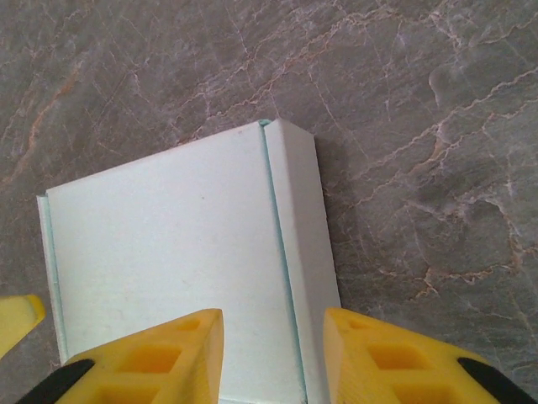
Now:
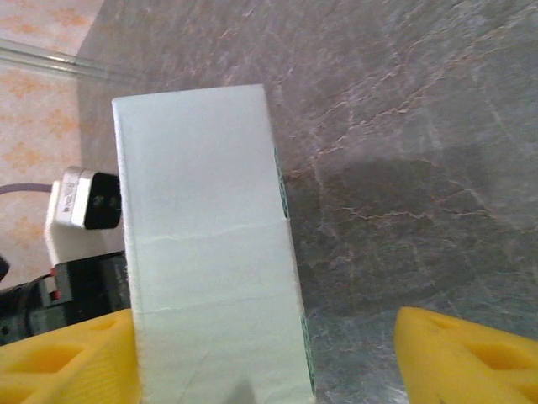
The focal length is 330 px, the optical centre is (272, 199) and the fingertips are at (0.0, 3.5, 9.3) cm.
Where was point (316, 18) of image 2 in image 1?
[172, 8]
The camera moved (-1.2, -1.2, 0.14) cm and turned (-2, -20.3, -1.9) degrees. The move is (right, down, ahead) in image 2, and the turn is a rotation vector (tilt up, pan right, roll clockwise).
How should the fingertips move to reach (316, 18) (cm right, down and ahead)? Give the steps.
In image 1: (172, 8)
Lens distortion: small, but there's too little parallax to triangulate reliably
Depth by eye ≈ 19.3 cm
Right of the camera = (x - centre x) × depth / focal length = (316 - 272) × 19.3 / 330 = 2.6 cm
Down from the camera = (y - centre y) × depth / focal length = (18 - 199) × 19.3 / 330 = -10.6 cm
From the fingertips = (right, down, depth) - fingertips = (2.6, -10.6, 19.3) - (0.0, 3.5, 9.3) = (2.6, -14.1, 10.0) cm
Is that point where the fingertips would close? no
